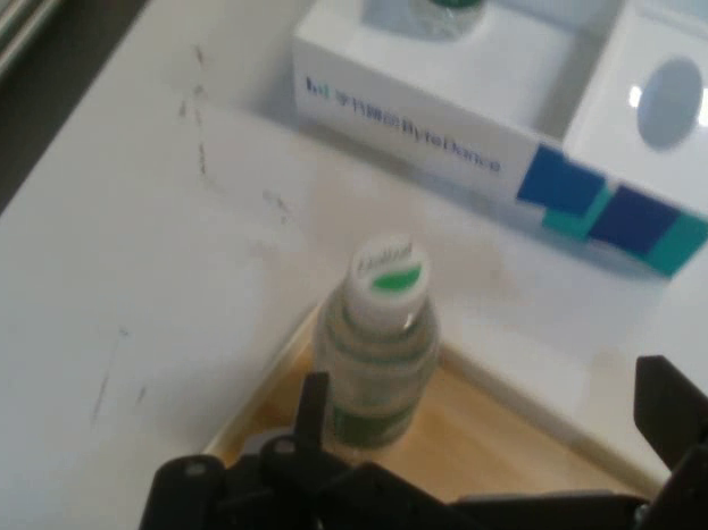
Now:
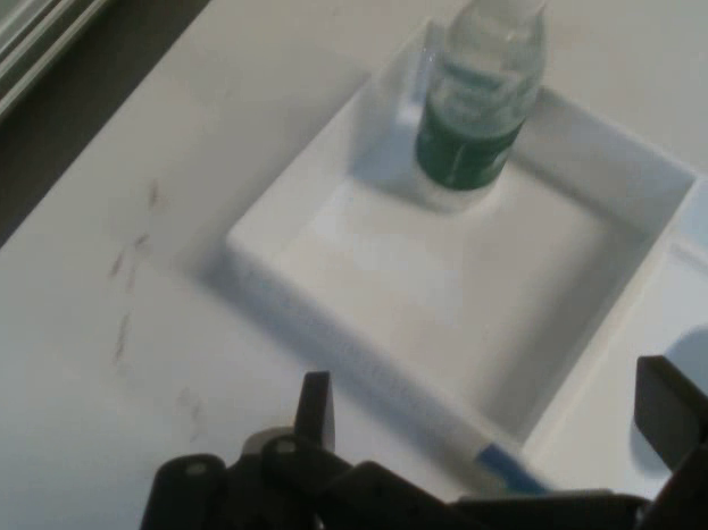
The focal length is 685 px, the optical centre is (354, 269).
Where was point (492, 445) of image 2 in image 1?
[538, 149]
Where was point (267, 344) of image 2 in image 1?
[325, 151]
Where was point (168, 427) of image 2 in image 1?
[259, 218]
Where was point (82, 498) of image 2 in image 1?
[199, 277]
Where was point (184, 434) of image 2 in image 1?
[273, 221]
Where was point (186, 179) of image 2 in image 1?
[226, 41]
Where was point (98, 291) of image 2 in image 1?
[171, 129]
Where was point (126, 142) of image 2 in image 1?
[167, 19]
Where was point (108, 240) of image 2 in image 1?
[170, 91]
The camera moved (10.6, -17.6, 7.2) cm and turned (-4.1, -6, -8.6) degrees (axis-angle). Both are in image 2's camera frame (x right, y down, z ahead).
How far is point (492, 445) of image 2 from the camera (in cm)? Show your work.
Same point in image 1: (538, 149)
Lens distortion: small
With the camera's turn undone = (538, 149) rotated by (4.1, 6, 8.6) degrees = (641, 129)
Shift in y = 129 - 445 = -316 px
Pixels from centre = 129 - 269 = -140 px
Depth = (focal length * move down - pixels from centre * move ahead) / shift = (685 * (-17.6) - (-140) * 7.2) / (-316) = (-12056 - (-1008)) / (-316) = -11048 / (-316) = 35.0 cm
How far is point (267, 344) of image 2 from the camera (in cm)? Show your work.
Same point in image 1: (325, 151)
Lens distortion: small
With the camera's turn undone = (325, 151) rotated by (4.1, 6, 8.6) degrees = (419, 102)
Shift in y = 102 - 344 = -242 px
Pixels from centre = 102 - 269 = -167 px
Depth = (focal length * move down - pixels from centre * move ahead) / shift = (685 * (-17.6) - (-167) * 7.2) / (-242) = (-12056 - (-1202.4)) / (-242) = -10853.6 / (-242) = 44.8 cm
